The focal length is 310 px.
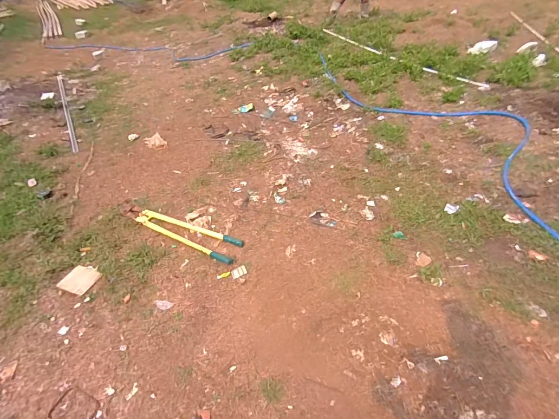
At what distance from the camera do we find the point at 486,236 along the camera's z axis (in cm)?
174.4

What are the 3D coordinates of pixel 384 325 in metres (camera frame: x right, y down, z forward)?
(0.496, 0.550, 1.445)

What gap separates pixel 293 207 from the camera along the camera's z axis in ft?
6.801

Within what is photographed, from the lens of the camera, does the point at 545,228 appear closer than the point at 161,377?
No

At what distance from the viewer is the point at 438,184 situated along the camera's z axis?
6.978ft

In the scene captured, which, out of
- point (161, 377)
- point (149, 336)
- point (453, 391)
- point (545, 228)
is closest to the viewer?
point (453, 391)

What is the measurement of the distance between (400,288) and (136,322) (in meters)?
1.380

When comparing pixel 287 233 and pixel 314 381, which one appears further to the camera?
pixel 287 233

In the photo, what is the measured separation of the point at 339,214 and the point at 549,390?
4.073 ft

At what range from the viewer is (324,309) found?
1.540 meters

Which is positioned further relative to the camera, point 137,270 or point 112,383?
point 137,270

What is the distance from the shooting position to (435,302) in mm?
1528

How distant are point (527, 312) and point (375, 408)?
867 mm

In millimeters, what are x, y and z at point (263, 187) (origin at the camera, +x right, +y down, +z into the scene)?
(-117, -165, 2243)

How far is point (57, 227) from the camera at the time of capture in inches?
81.28

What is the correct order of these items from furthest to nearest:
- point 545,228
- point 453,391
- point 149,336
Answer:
point 545,228 > point 149,336 > point 453,391

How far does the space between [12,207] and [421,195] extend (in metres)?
2.894

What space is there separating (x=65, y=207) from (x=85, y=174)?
15.35 inches

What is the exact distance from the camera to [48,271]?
5.932 feet

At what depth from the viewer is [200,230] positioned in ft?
6.603

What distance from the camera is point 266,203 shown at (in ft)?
6.994

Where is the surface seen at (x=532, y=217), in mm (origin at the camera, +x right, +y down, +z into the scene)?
(1468, 46, 1774)

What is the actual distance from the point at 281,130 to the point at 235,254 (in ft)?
4.830
